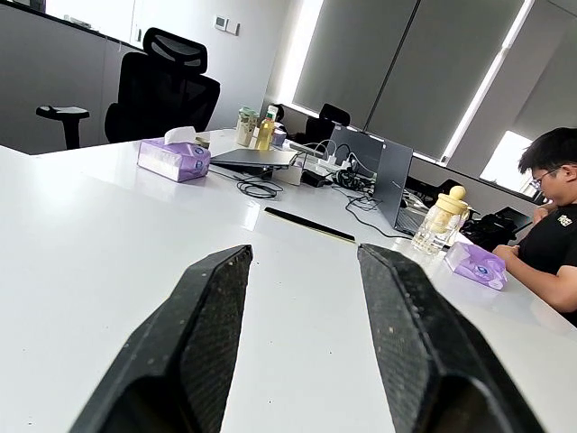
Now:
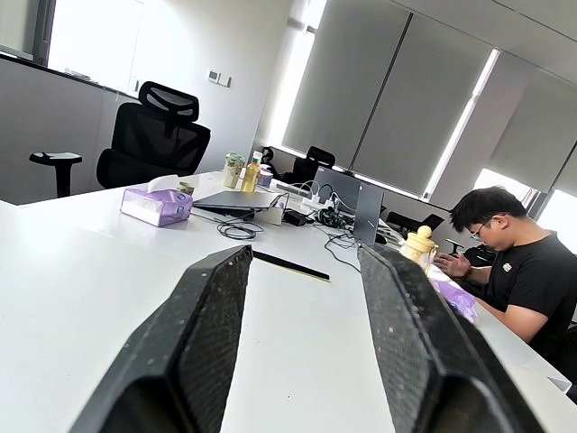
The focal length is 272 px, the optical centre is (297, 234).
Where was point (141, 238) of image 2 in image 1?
[160, 193]
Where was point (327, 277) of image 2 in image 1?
[352, 238]
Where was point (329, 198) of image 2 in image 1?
[346, 159]
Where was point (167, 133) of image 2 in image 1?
[174, 86]
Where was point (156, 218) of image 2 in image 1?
[175, 173]
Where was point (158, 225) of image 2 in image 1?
[177, 181]
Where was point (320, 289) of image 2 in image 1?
[343, 250]
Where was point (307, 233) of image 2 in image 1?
[326, 194]
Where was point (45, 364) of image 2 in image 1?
[81, 315]
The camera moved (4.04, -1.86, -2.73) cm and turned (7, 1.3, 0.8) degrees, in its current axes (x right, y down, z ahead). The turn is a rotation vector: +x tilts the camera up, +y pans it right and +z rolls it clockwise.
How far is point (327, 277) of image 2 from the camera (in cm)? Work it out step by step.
Same point in image 1: (352, 238)
Lens distortion: small
With the camera's turn undone = (352, 238) rotated by (-7, -1.3, -0.8) degrees = (346, 271)
Shift in x = 346 - 327 = 19 px
Pixels from centre = 346 - 297 = 49 px
Depth = (focal length × move right - pixels from centre × move ahead) / shift = (272 × 4.04 - 49 × (-2.73)) / 19 = (1098.88 - (-133.77)) / 19 = 1232.65 / 19 = 64.9 cm
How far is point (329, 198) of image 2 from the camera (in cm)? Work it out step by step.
Same point in image 1: (346, 159)
Lens distortion: small
With the camera's turn undone = (346, 159) rotated by (-7, -1.3, -0.8) degrees = (338, 193)
Shift in x = 338 - 329 = 9 px, too small to triangulate
Depth by eye ≈ 144.6 cm
